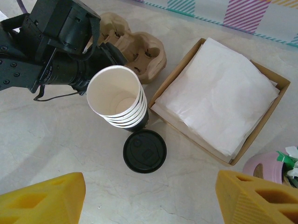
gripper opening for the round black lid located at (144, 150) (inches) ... 3
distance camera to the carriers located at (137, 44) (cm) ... 45
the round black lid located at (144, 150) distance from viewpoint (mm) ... 360
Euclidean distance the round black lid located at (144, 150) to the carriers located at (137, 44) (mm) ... 261
